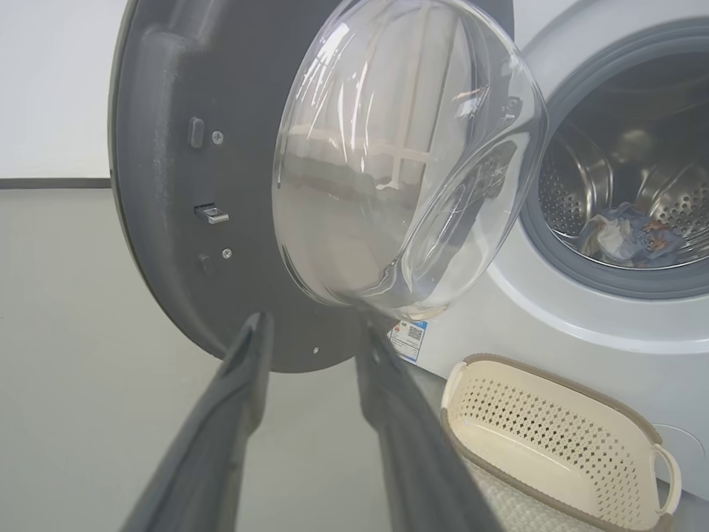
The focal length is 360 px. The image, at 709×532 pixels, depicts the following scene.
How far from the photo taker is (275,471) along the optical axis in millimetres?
538

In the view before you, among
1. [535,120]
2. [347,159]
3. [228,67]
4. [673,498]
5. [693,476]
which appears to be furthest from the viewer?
[693,476]

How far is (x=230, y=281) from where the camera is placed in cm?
24.2

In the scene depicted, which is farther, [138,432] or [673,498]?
[138,432]

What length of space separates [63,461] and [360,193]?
0.604 m

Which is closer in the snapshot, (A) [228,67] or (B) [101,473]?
(A) [228,67]

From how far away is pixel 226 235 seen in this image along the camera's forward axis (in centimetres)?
22.5

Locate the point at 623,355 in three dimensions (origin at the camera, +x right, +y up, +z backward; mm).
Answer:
(381, -127, -535)

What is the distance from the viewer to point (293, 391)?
2.207 ft

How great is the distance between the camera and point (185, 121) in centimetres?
17.6

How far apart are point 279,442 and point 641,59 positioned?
70.1 centimetres

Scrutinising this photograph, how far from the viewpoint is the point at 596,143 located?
75.0 cm

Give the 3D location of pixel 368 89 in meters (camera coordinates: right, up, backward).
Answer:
(0.009, 0.117, -0.238)

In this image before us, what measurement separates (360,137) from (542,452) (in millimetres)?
633

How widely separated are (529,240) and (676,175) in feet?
1.214

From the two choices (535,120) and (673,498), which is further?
(673,498)

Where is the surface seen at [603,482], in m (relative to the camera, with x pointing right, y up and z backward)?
(0.381, -0.331, -0.572)

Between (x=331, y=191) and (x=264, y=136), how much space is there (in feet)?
0.196

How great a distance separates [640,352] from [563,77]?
0.384 m

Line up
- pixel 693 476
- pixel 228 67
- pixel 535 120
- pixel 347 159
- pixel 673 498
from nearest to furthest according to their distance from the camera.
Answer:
pixel 228 67 < pixel 347 159 < pixel 535 120 < pixel 673 498 < pixel 693 476

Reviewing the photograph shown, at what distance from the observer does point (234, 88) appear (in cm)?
18.8

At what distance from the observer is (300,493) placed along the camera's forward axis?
20.34 inches

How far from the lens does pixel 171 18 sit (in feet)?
0.524
